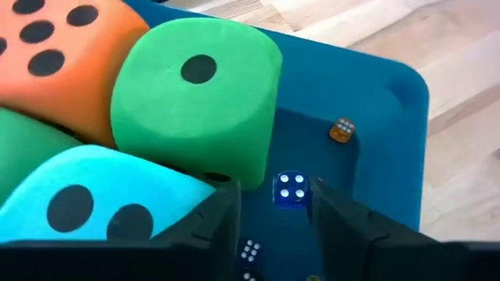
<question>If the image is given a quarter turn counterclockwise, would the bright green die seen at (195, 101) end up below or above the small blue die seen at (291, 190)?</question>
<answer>below</answer>
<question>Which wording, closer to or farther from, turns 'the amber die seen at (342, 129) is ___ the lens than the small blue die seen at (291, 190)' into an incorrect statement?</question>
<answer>closer to</answer>
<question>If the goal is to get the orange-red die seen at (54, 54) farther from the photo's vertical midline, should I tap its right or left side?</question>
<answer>right</answer>
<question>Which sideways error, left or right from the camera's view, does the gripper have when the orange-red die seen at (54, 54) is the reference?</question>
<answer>right</answer>
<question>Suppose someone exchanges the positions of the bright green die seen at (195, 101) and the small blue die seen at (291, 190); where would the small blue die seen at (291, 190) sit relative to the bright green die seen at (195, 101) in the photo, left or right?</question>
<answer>left</answer>
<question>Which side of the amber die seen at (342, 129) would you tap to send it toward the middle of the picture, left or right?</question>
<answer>right</answer>
